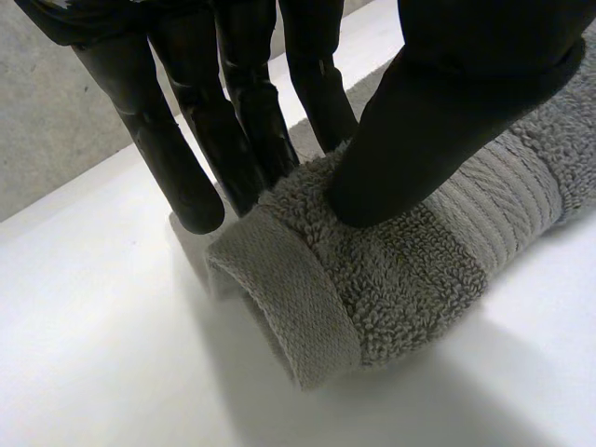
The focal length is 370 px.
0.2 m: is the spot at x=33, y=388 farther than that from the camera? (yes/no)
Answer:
yes
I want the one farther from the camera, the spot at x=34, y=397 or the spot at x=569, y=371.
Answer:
the spot at x=34, y=397
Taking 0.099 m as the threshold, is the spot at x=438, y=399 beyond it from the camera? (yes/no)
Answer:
yes
